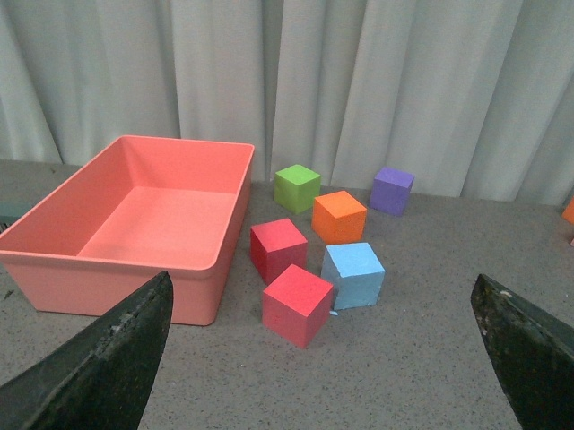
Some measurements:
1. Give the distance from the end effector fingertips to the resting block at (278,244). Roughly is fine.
37 cm
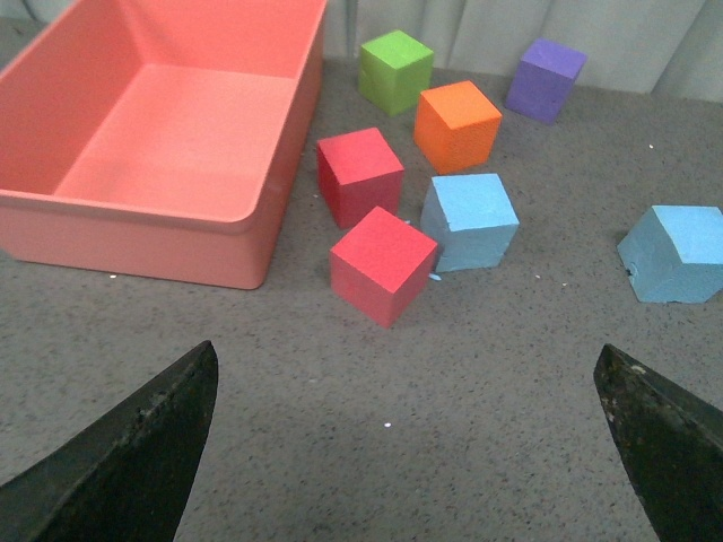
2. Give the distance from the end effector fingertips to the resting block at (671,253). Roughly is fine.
35 cm
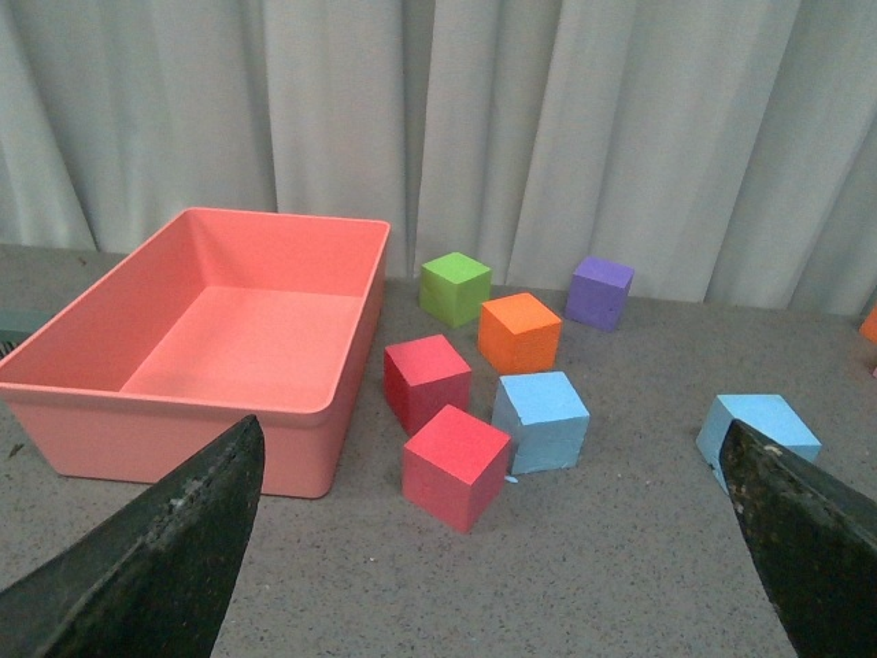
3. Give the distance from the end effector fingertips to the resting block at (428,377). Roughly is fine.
37 cm
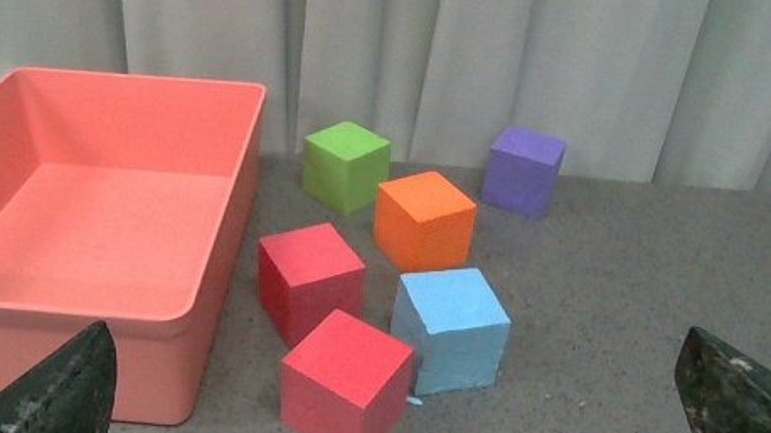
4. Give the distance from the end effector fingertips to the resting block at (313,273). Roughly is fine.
37 cm
